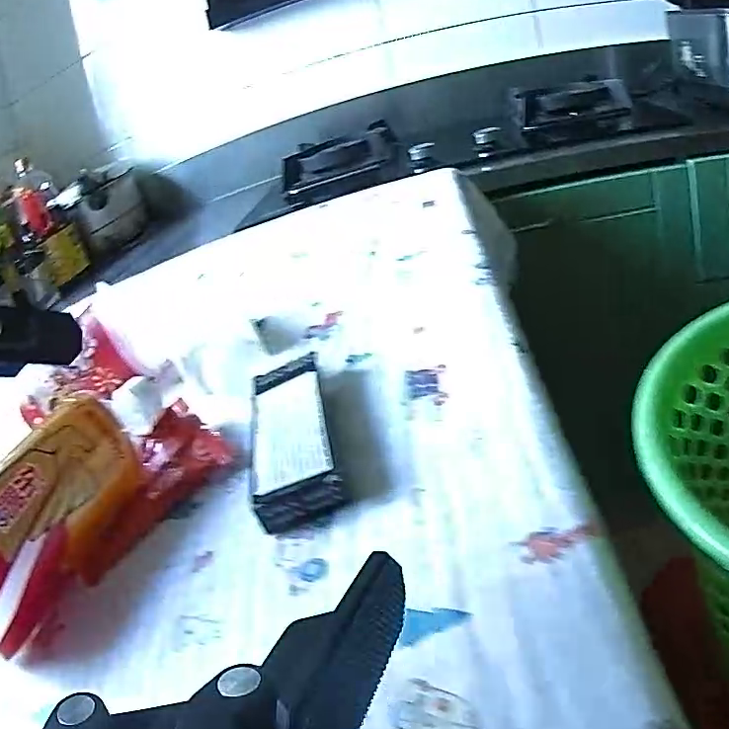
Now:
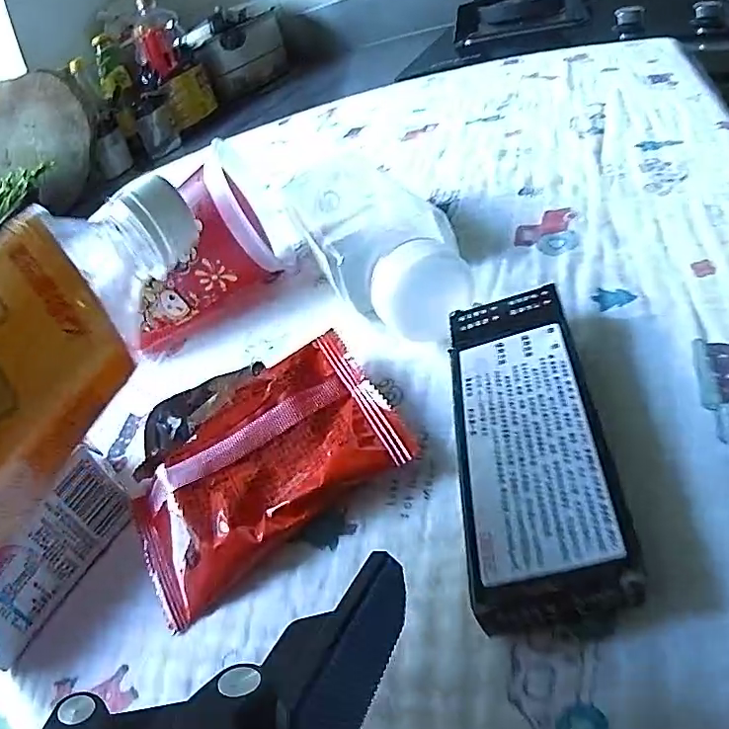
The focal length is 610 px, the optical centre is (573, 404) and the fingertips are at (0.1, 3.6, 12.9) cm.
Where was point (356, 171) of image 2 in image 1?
[201, 305]
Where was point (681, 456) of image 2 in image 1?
[382, 431]
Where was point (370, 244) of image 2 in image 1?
[211, 353]
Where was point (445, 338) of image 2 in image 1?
[250, 391]
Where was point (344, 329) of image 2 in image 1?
[189, 398]
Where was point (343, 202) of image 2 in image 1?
[192, 328]
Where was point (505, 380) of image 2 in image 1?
[280, 405]
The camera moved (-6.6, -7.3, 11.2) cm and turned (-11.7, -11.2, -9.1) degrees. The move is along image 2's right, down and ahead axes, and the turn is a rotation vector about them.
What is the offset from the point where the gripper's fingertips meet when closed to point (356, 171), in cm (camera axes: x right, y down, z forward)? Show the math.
Same point in image 1: (201, 305)
Lens distortion: too large to triangulate
Depth by eye ≈ 29.8 cm
Right of the camera ≈ -11.8 cm
Down from the camera ≈ -12.6 cm
Offset = (right, down, depth) - fingertips = (-11.8, -12.6, 29.8) - (0.1, 3.6, 12.9) = (-11.9, -16.2, 16.9) cm
Between the fingers? no
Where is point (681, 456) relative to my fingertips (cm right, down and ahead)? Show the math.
Same point in image 1: (382, 431)
Lens distortion: small
Without the rotation = (382, 431) rotated by (11.7, 11.2, 9.1) degrees = (513, 286)
Parallax in y = 286 - 456 = -170 px
Pixels from centre = 286 - 404 = -118 px
Depth = (focal length · move down - pixels from centre · move ahead) / parallax = (610 · (-7.3) - (-118) · 11.2) / (-170) = (-4453 - (-1321.6)) / (-170) = -3131.4 / (-170) = 18.4 cm
Right of the camera = (x - centre x) · depth / focal length = (681 - 573) · 18.4 / 610 = 3.3 cm
Down from the camera = (y - centre y) · depth / focal length = (456 - 404) · 18.4 / 610 = 1.6 cm
Offset = (right, down, depth) - fingertips = (3.3, 1.6, 18.4) - (0.1, 3.6, 12.9) = (3.2, -2.0, 5.5) cm
Between the fingers? no
